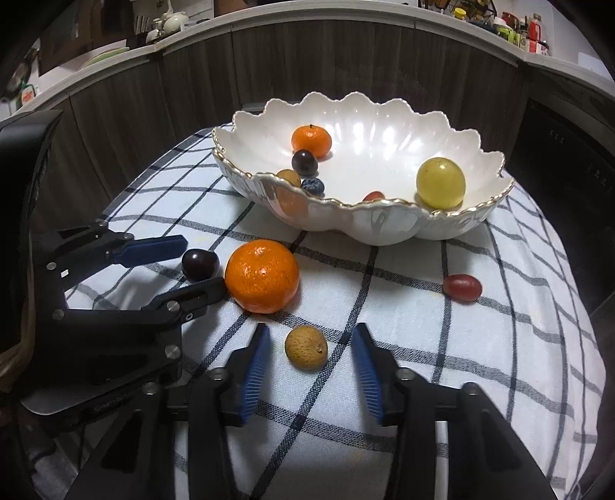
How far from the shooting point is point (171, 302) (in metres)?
0.104

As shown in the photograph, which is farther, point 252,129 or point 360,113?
point 360,113

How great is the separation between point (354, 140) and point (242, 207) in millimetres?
182

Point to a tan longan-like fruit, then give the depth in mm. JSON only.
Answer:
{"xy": [306, 347], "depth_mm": 109}

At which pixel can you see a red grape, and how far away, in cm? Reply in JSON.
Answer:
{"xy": [462, 287], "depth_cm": 13.6}

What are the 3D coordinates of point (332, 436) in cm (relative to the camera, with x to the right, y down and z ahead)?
(1.1, 8.4, 9.5)

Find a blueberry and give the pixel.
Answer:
(312, 187)

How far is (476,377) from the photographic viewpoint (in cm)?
10.5

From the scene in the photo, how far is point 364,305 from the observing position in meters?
0.145

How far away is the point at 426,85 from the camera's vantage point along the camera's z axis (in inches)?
19.88

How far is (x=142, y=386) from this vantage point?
0.201 ft

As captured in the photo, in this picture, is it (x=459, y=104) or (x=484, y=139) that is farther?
(x=484, y=139)

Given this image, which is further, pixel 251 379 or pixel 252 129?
pixel 252 129

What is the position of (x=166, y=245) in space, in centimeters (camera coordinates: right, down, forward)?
(-10.0, -1.3, 14.2)

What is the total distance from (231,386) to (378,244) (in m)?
0.111

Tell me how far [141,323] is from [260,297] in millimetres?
63

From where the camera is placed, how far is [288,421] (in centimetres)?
10.0

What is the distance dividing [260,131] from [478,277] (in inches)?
10.61

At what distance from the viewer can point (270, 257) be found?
0.417 ft

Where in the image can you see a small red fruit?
(374,196)

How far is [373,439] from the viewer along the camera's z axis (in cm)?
9.2
